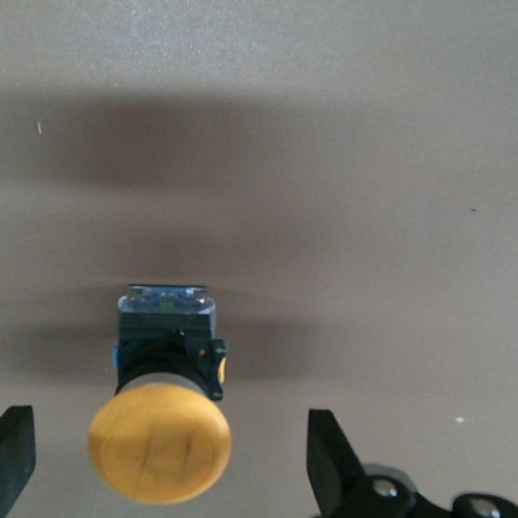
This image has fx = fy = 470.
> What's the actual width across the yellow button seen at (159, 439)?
1.5 inches
